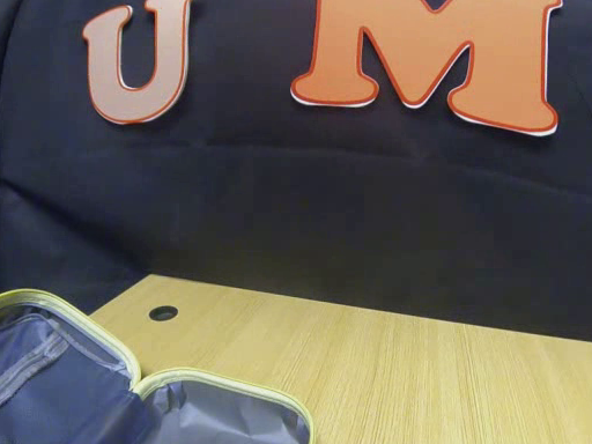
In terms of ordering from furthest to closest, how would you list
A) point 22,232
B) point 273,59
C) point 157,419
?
point 22,232, point 273,59, point 157,419

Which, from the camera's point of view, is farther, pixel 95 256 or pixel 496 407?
pixel 95 256

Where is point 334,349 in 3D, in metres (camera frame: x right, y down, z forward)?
(0.056, 0.208, 0.506)

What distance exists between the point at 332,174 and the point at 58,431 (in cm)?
50.8

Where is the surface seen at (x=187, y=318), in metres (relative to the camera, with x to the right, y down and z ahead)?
(-0.184, 0.177, 0.588)

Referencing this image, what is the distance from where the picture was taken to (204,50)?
0.492 metres

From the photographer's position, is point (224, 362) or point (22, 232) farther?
point (22, 232)

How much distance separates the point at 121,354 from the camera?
377 mm

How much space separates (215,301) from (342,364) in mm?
280

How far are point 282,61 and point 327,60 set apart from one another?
0.062 meters

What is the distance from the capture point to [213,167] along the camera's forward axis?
1.875ft

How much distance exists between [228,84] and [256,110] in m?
0.063

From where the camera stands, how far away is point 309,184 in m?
0.537

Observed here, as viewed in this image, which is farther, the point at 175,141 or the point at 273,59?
the point at 175,141

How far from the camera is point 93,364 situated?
384mm

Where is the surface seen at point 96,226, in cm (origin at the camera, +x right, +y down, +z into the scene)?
(-41.8, -1.2, 70.9)

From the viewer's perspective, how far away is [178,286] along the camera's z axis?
0.708 meters

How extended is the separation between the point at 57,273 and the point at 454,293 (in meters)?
0.820

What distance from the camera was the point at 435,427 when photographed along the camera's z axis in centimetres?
34.8

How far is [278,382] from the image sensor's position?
43.7cm

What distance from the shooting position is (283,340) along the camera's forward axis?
53.0cm

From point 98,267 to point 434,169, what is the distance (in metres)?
0.682

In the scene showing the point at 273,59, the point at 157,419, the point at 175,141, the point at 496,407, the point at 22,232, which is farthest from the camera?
the point at 22,232
